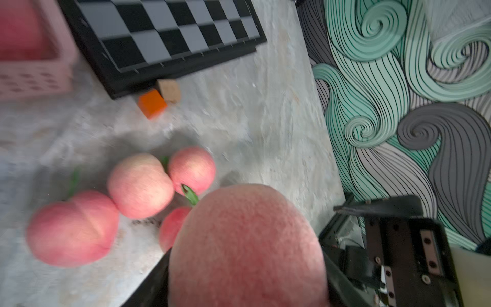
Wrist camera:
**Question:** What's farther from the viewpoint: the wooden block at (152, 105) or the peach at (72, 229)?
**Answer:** wooden block

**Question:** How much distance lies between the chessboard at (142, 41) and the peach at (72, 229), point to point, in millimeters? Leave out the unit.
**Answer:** 245

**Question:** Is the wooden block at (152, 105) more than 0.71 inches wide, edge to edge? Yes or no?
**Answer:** yes

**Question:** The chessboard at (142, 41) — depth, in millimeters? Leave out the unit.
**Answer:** 256

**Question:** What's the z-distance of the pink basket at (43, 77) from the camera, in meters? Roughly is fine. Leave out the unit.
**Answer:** 0.19

